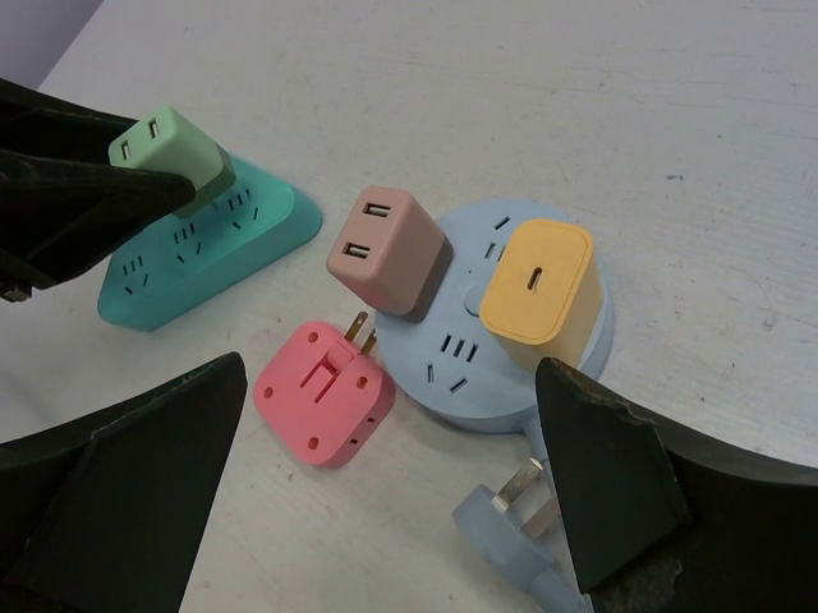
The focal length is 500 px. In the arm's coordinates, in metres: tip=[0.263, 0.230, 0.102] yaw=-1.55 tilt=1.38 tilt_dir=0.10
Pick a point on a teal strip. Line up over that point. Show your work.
Teal strip: pixel (219, 249)
Where the gripper would land: (451, 418)
Error right in the picture ≈ -0.137 m
Error up in the picture ≈ 0.112 m
Picture right, in the arm's axes = (cos(yaw), sin(yaw)) = (cos(-1.55), sin(-1.55)) = (0.021, -1.000)
Picture up, in the arm's axes = (-sin(yaw), cos(yaw)) = (1.000, 0.021)
Move = error right × picture right + error up × picture up = -0.137 × (0.021, -1.000) + 0.112 × (1.000, 0.021) = (0.109, 0.139) m
New position = tip + move = (0.263, 0.230) + (0.109, 0.139) = (0.372, 0.369) m
Distance to move = √(0.109² + 0.139²) = 0.177 m
Lined up already (within 0.02 m)? 0.177 ≥ 0.02, so no
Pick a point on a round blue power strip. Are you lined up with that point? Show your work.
Round blue power strip: pixel (473, 370)
Where the gripper would land: (451, 418)
Error right in the picture ≈ 0.009 m
Error up in the picture ≈ 0.018 m
Picture right, in the arm's axes = (cos(yaw), sin(yaw)) = (cos(-1.55), sin(-1.55)) = (0.021, -1.000)
Picture up, in the arm's axes = (-sin(yaw), cos(yaw)) = (1.000, 0.021)
Move = error right × picture right + error up × picture up = 0.009 × (0.021, -1.000) + 0.018 × (1.000, 0.021) = (0.018, -0.009) m
New position = tip + move = (0.263, 0.230) + (0.018, -0.009) = (0.281, 0.221) m
Distance to move = √(0.018² + (-0.009)²) = 0.02012 m
Lined up (within 0.02 m)? 0.02012 ≥ 0.02, so no
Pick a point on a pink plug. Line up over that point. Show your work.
Pink plug: pixel (322, 395)
Where the gripper would land: (451, 418)
Error right in the picture ≈ -0.071 m
Error up in the picture ≈ 0.022 m
Picture right, in the arm's axes = (cos(yaw), sin(yaw)) = (cos(-1.55), sin(-1.55)) = (0.021, -1.000)
Picture up, in the arm's axes = (-sin(yaw), cos(yaw)) = (1.000, 0.021)
Move = error right × picture right + error up × picture up = -0.071 × (0.021, -1.000) + 0.022 × (1.000, 0.021) = (0.021, 0.071) m
New position = tip + move = (0.263, 0.230) + (0.021, 0.071) = (0.284, 0.301) m
Distance to move = √(0.021² + 0.071²) = 0.074 m
Lined up already (within 0.02 m)? 0.074 ≥ 0.02, so no
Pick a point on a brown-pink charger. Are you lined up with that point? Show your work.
Brown-pink charger: pixel (385, 249)
Where the gripper would land: (451, 418)
Error right in the picture ≈ -0.008 m
Error up in the picture ≈ 0.051 m
Picture right, in the arm's axes = (cos(yaw), sin(yaw)) = (cos(-1.55), sin(-1.55)) = (0.021, -1.000)
Picture up, in the arm's axes = (-sin(yaw), cos(yaw)) = (1.000, 0.021)
Move = error right × picture right + error up × picture up = -0.008 × (0.021, -1.000) + 0.051 × (1.000, 0.021) = (0.051, 0.009) m
New position = tip + move = (0.263, 0.230) + (0.051, 0.009) = (0.314, 0.239) m
Distance to move = √(0.051² + 0.009²) = 0.052 m
Lined up (within 0.02 m)? 0.052 ≥ 0.02, so no
